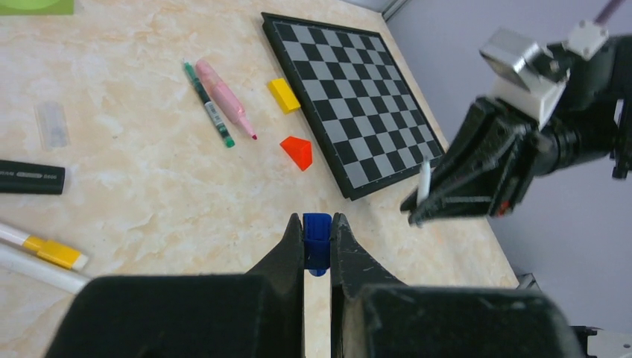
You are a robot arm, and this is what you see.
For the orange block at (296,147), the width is 3.3 centimeters.
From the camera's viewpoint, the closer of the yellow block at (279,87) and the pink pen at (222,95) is the pink pen.
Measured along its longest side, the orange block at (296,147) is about 4.6 centimeters.
